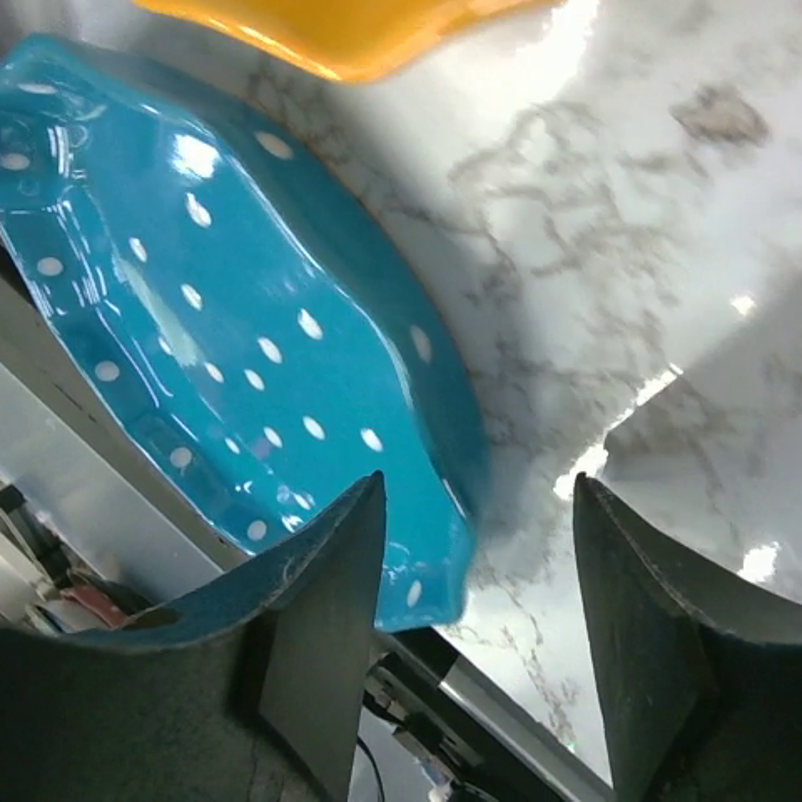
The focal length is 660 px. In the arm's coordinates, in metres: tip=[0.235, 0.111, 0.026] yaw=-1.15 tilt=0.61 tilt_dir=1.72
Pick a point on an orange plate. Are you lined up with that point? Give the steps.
Orange plate: at (350, 40)
Where the gripper would land if it went straight down: (478, 493)
Error right in the picture ≈ -0.016 m
Error up in the picture ≈ 0.092 m
Picture right, in the arm's axes = (cos(yaw), sin(yaw)) = (cos(-1.15), sin(-1.15)) = (0.408, -0.913)
Picture up, in the arm's axes = (-sin(yaw), cos(yaw)) = (0.913, 0.408)
Move = error right · picture right + error up · picture up = -0.016 · (0.408, -0.913) + 0.092 · (0.913, 0.408) = (0.077, 0.052) m
New position = tip + move = (0.235, 0.111) + (0.077, 0.052) = (0.312, 0.163) m
Length of the move = √(0.077² + 0.052²) = 0.093 m
Lined up (within 0.02 m)? 0.093 ≥ 0.02, so no
